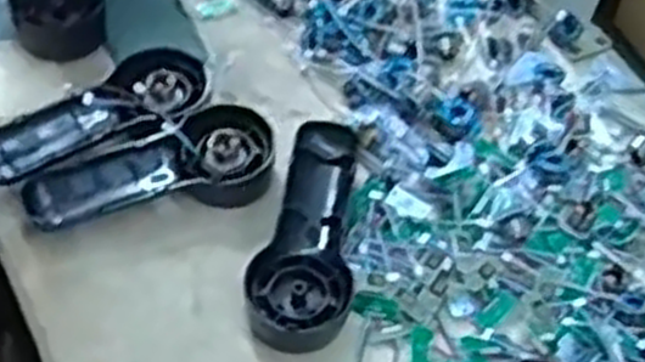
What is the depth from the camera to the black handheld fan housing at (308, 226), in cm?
57.5
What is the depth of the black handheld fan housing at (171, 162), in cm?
59.2
